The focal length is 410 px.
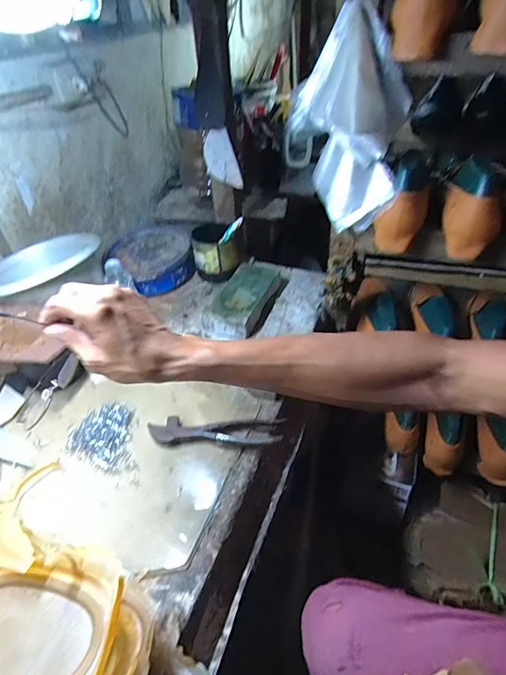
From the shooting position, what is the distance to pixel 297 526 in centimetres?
106.7

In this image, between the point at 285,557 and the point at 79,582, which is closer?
the point at 79,582

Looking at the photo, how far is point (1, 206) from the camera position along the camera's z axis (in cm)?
82.9

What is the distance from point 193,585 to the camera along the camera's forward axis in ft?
1.41

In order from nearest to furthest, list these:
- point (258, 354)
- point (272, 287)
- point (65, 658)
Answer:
1. point (65, 658)
2. point (258, 354)
3. point (272, 287)

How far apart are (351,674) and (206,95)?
86.7cm

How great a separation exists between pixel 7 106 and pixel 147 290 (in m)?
0.42

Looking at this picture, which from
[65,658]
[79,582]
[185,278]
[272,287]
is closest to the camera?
[65,658]

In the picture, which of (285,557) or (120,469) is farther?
(285,557)

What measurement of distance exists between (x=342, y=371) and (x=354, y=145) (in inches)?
14.62

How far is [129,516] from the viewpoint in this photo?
1.624ft

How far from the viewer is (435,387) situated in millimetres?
375

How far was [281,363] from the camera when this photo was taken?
1.277 ft

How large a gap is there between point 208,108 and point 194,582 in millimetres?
760

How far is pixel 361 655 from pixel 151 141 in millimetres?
1250

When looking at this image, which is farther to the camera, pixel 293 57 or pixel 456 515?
pixel 293 57

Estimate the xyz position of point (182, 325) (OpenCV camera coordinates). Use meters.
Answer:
(-0.132, -0.023, 0.777)

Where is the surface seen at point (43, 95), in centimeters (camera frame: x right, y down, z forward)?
(-42.2, -48.5, 84.0)

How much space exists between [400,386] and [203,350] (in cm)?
18.9

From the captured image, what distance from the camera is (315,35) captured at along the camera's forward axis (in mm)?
1226

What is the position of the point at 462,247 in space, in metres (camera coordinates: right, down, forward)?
(0.299, -0.127, 0.595)

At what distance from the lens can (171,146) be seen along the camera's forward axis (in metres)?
1.28

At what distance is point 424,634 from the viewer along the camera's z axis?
413 millimetres
